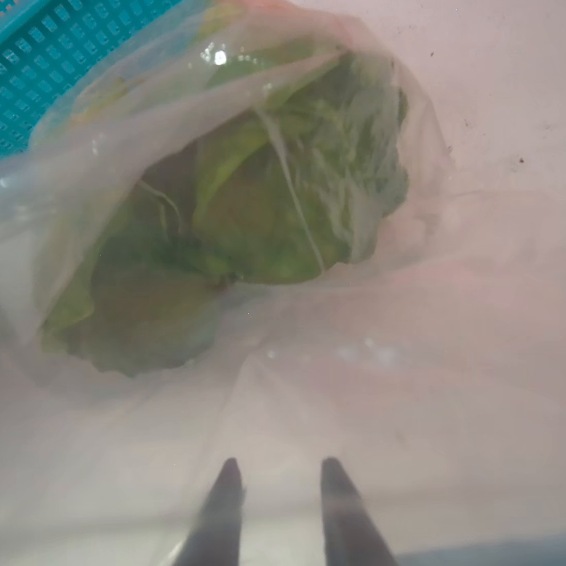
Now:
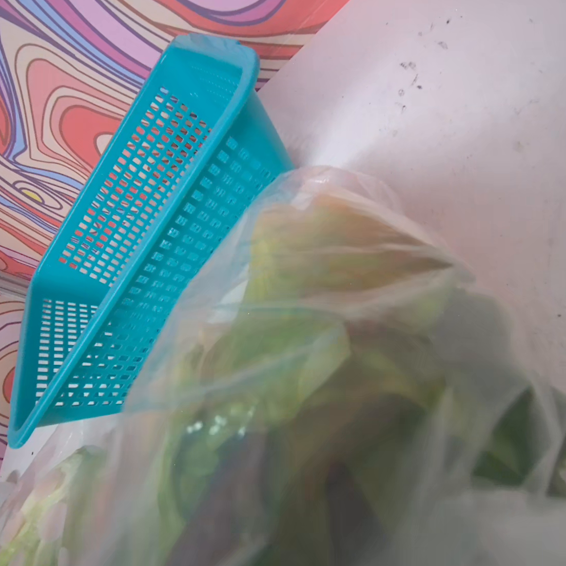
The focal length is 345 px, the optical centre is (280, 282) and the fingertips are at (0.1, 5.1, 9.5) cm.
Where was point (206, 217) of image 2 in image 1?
[93, 23]
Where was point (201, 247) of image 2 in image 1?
[79, 58]
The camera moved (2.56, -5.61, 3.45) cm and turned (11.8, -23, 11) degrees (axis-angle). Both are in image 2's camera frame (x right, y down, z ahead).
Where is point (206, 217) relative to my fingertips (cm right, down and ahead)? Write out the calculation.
In image 1: (93, 23)
Lens distortion: small, but non-square pixels can throw off triangulation
Depth: about 27.0 cm
Right of the camera: about -5.7 cm
Down from the camera: about -4.7 cm
From the fingertips = (right, down, depth) - fingertips = (-5.7, -4.7, 27.0) - (0.1, 5.1, 9.5) = (-5.8, -9.8, 17.5) cm
Would closing now pinch that exact spot? no
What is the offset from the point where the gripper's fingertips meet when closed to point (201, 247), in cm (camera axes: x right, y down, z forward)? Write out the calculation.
In image 1: (79, 58)
Lens distortion: small, but non-square pixels can throw off triangulation
Depth: about 28.5 cm
Right of the camera: about -6.4 cm
Down from the camera: about -2.6 cm
From the fingertips = (right, down, depth) - fingertips = (-6.4, -2.6, 28.5) - (0.1, 5.1, 9.5) = (-6.5, -7.7, 19.0) cm
Would closing now pinch that exact spot? no
